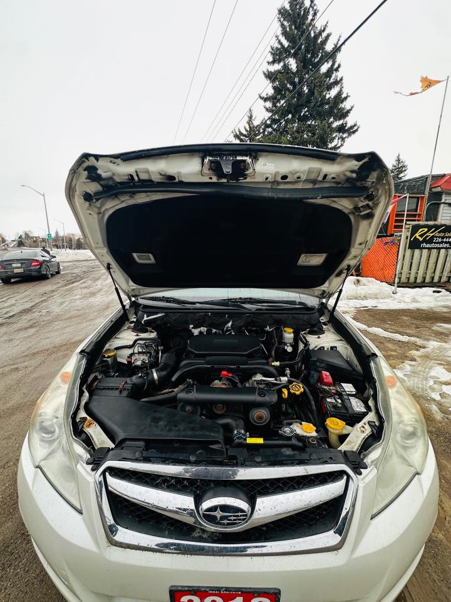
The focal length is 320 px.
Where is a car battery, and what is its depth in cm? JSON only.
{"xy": [342, 403], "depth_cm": 126.4}
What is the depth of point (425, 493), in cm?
97.3
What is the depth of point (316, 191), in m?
1.18
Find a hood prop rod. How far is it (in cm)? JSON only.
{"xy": [117, 291], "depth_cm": 168.9}
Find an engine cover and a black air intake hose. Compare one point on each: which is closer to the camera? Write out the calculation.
Engine cover: pixel (227, 396), depth ≈ 125.5 cm
Black air intake hose: pixel (155, 374), depth ≈ 145.9 cm
Comparison: 125.5 < 145.9
Closer: engine cover
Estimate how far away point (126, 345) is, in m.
1.62
